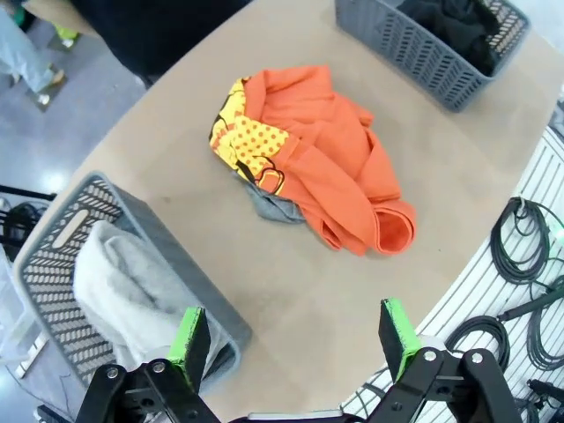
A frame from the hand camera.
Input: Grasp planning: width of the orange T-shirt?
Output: Looks like 6.6 inches.
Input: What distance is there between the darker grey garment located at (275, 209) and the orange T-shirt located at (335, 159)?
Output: Around 4.3 inches.
